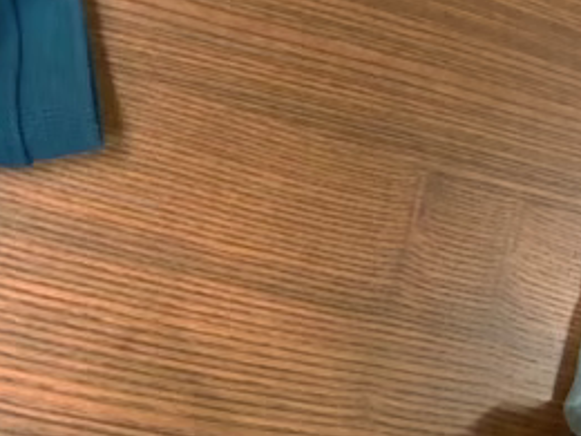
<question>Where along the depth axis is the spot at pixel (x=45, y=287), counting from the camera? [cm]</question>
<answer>It's about 21cm away.</answer>
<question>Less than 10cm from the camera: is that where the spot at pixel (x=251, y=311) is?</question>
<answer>No</answer>
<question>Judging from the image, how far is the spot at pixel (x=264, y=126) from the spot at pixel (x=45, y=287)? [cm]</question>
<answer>I get 8cm.</answer>
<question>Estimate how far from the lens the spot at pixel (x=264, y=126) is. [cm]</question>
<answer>Roughly 22cm from the viewpoint.</answer>
